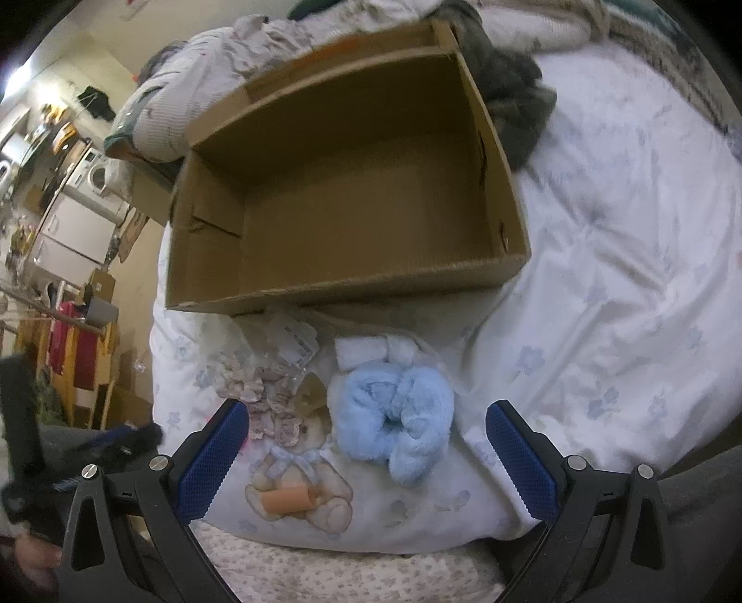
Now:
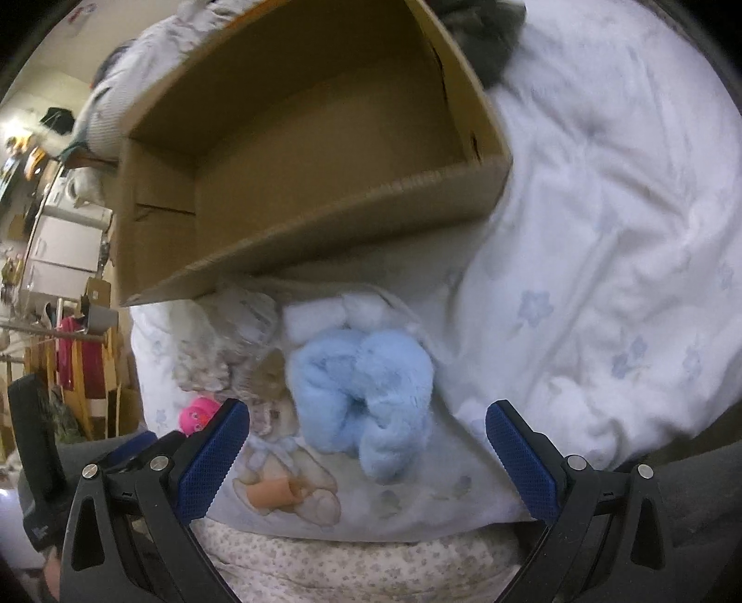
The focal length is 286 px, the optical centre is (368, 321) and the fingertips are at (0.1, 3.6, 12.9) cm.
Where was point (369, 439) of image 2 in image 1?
[403, 447]
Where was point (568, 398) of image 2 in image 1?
[551, 431]
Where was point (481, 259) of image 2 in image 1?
[493, 320]
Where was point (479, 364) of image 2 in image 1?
[484, 399]
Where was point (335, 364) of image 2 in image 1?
[380, 388]
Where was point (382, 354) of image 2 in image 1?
[421, 383]
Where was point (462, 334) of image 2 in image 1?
[474, 375]
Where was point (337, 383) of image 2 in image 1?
[378, 403]
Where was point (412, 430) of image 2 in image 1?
[440, 440]
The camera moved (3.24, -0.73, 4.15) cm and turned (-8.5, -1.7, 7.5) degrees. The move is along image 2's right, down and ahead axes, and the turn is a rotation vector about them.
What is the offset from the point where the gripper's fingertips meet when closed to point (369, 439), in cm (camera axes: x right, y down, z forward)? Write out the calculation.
Same point in image 1: (403, 447)
Lens distortion: too large to triangulate
Depth by eye ≈ 12.5 cm
Right of the camera ≈ 0.0 cm
Down from the camera ≈ 5.5 cm
Offset = (right, down, depth) - fingertips = (0.0, 5.5, 12.5) - (0.1, 3.6, 12.9) = (-0.1, 1.9, -0.4) cm
Between the fingers? maybe
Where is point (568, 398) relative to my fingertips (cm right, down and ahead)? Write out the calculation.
Same point in image 1: (551, 431)
Lens distortion: too large to triangulate
Depth by eye ≈ 13.6 cm
Right of the camera ≈ 11.9 cm
Down from the camera ≈ 4.6 cm
Offset = (right, down, depth) - fingertips = (11.9, 4.6, 13.6) - (0.1, 3.6, 12.9) = (11.8, 1.0, 0.7) cm
Between the fingers? no
